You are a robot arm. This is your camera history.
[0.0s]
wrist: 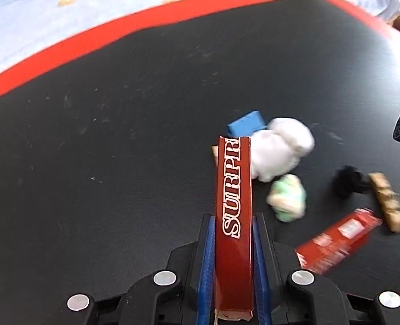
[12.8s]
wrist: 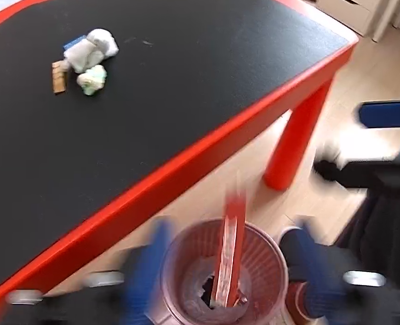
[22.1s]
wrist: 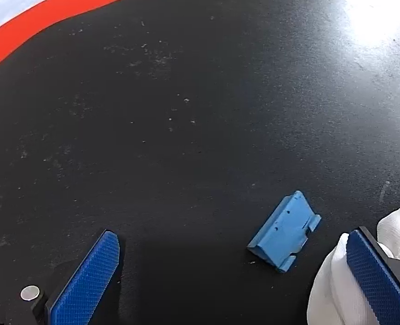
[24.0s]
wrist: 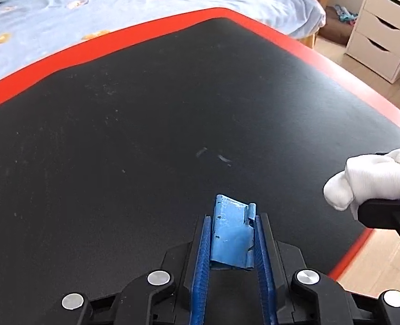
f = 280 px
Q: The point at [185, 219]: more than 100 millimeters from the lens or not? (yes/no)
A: yes
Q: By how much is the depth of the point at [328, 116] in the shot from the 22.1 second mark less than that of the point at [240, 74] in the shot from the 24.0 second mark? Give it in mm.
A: 242 millimeters
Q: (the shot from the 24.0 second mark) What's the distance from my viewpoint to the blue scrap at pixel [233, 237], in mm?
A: ~114 millimeters
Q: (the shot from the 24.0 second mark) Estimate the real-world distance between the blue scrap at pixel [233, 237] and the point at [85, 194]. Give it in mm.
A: ~200 millimeters
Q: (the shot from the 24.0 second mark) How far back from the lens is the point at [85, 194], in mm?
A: ~267 millimeters
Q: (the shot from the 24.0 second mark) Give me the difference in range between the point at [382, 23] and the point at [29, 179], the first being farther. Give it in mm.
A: ~877 millimeters
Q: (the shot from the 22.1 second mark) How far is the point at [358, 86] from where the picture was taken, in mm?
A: ~173 millimeters
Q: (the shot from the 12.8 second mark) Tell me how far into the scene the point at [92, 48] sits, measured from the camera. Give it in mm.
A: ~268 millimeters
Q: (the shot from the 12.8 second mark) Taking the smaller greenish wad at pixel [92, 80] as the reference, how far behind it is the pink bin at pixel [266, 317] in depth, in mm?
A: ~134 millimeters
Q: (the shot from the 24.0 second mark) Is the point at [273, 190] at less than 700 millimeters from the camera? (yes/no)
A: yes
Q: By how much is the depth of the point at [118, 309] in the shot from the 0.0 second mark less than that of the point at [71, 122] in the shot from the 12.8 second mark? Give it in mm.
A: 181 millimeters
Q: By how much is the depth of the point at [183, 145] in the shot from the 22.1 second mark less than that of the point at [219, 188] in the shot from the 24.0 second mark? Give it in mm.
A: 128 millimeters
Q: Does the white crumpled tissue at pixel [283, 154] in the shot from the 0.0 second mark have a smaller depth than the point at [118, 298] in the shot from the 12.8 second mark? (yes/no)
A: no
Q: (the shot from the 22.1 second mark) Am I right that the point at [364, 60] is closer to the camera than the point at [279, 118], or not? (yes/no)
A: no
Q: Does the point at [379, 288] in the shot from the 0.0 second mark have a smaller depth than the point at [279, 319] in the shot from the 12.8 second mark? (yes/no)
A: yes
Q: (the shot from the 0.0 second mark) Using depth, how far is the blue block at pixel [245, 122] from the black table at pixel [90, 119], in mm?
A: ~163 millimeters
